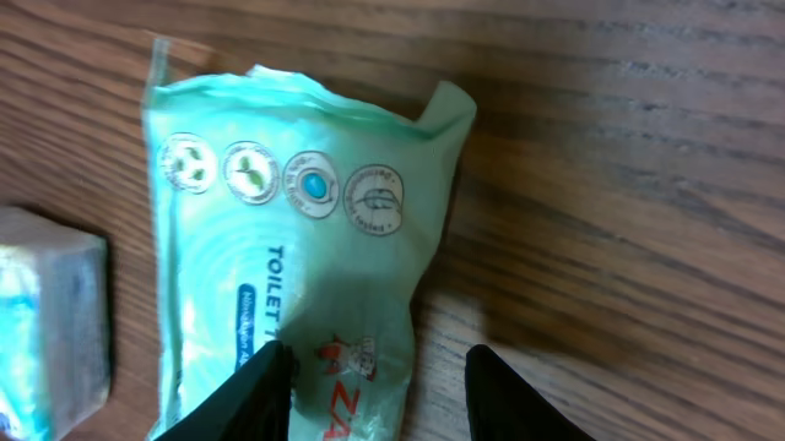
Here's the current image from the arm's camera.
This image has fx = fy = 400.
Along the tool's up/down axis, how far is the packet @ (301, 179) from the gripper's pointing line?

Up 0.044 m

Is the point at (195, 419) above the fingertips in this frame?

Nope

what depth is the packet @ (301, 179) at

0.085 m

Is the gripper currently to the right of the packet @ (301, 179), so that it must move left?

Yep

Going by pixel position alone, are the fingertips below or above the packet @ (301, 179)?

Below

